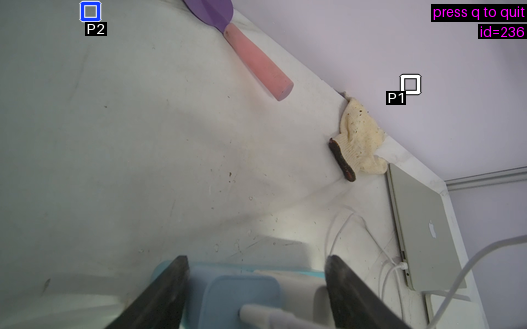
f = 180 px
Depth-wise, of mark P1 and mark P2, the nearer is mark P2.
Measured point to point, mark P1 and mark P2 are 18.7 in apart.
